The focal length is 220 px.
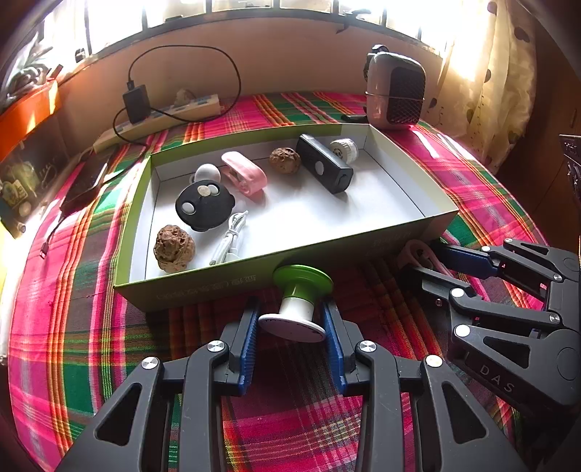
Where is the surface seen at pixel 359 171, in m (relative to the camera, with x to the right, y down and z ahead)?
(0.071, -0.077, 0.214)

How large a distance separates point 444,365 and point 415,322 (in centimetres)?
6.8

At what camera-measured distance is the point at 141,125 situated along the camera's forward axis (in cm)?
27.9

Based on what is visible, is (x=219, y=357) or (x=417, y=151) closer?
(x=219, y=357)

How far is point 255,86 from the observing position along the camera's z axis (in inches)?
15.80

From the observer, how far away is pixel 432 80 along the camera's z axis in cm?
45.1

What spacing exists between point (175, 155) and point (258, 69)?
1.153 feet

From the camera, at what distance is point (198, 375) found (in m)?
0.062

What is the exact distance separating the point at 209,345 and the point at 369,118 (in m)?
0.358

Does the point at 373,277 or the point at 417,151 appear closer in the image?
the point at 373,277

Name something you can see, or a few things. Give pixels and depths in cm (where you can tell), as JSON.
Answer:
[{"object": "green-and-white spool", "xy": [296, 309], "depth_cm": 10.3}, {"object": "green box", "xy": [363, 251], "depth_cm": 13.3}, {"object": "plaid tabletop", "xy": [65, 327]}]

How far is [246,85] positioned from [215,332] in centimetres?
49.2

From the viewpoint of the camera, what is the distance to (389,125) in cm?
28.8

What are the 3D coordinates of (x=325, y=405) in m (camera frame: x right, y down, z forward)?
(0.018, 0.083, 0.095)

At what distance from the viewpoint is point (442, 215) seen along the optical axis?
13.4 cm

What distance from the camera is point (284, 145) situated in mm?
214

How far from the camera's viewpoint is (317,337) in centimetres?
10.2

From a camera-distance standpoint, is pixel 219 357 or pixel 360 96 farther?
pixel 360 96
